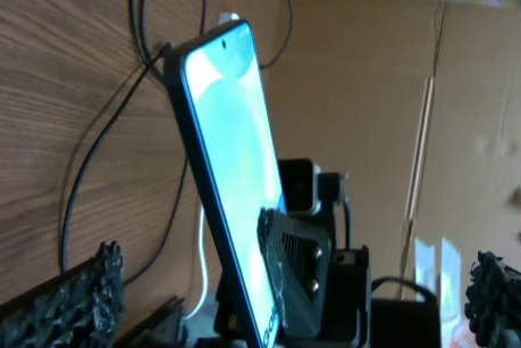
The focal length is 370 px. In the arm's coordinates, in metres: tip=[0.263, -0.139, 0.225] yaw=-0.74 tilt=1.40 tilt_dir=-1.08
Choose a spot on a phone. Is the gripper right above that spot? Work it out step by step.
Phone: at (213, 84)
Spot straight below the gripper: left of the image
Error right in the image ≈ 0.063 m
Error up in the image ≈ 0.008 m
Image right, in the arm's axes = (cos(yaw), sin(yaw)) = (cos(-0.74), sin(-0.74)) = (0.738, -0.674)
Image up, in the arm's axes = (-sin(yaw), cos(yaw)) = (0.674, 0.738)
Move = error right × image right + error up × image up = 0.063 × (0.738, -0.674) + 0.008 × (0.674, 0.738) = (0.052, -0.037) m
Goal = tip + move = (0.263, -0.139) + (0.052, -0.037) = (0.315, -0.176) m
Distance to move = √(0.052² + (-0.037)²) = 0.064 m
Lined up (within 0.02 m)? 0.064 ≥ 0.02, so no
